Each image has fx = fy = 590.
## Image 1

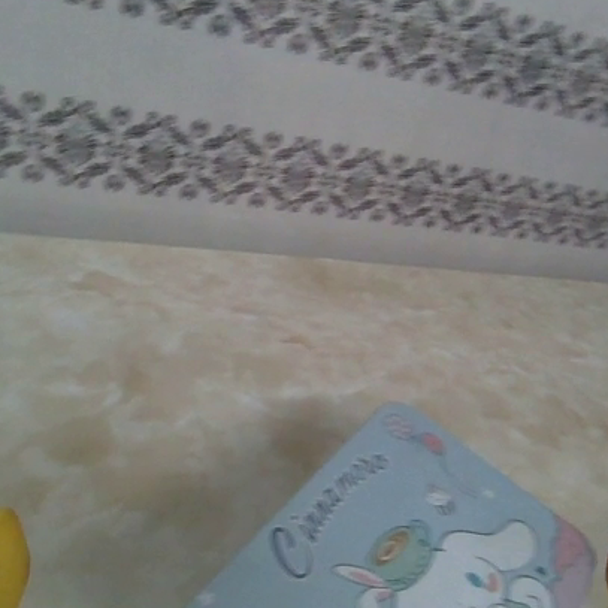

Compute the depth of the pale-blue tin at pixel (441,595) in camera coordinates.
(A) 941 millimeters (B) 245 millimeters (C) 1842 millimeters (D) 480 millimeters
B
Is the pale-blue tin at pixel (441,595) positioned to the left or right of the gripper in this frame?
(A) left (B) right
B
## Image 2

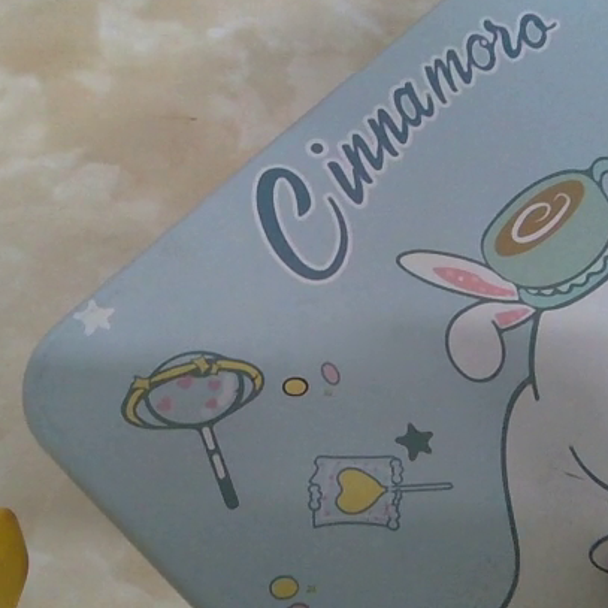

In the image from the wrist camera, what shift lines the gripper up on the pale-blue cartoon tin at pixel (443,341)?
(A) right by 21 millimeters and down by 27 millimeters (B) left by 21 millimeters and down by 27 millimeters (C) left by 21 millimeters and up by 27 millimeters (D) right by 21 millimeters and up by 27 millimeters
D
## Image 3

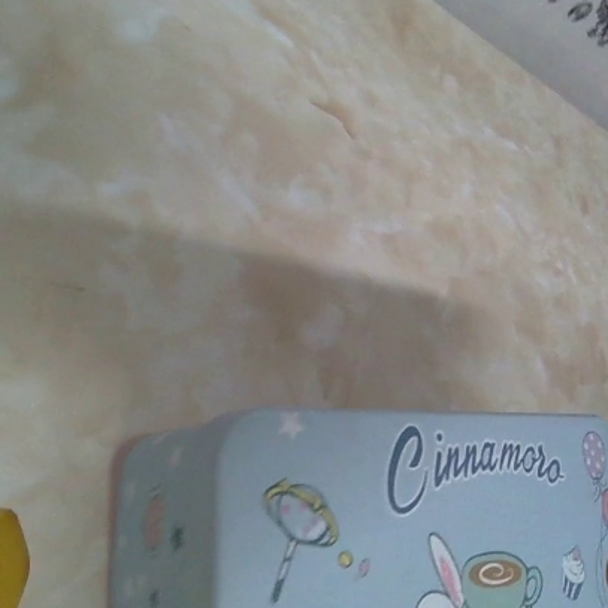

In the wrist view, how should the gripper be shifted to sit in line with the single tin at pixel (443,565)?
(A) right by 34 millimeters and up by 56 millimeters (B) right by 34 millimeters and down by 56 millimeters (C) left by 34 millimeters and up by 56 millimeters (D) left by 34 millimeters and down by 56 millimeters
B
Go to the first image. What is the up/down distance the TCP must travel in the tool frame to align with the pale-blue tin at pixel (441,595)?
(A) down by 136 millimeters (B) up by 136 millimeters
A
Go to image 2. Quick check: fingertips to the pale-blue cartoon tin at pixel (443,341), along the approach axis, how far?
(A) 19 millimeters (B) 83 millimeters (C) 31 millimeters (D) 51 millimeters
A
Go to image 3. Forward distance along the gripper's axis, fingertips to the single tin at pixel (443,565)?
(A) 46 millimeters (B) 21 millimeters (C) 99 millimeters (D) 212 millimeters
A
